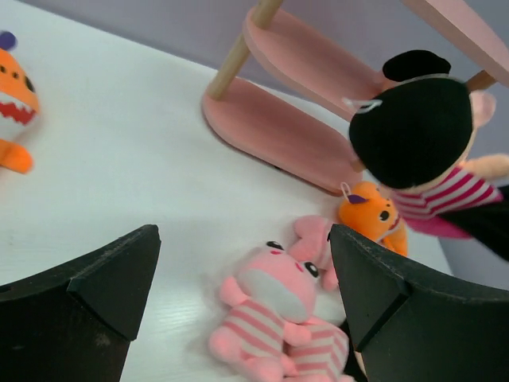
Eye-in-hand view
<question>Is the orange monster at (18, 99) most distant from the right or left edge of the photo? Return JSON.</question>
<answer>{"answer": "right"}</answer>
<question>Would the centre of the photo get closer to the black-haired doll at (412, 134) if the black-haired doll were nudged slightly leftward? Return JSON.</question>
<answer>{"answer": "yes"}</answer>
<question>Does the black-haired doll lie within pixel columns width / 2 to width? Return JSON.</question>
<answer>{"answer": "yes"}</answer>
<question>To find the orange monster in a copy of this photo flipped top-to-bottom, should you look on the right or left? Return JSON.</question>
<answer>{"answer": "left"}</answer>
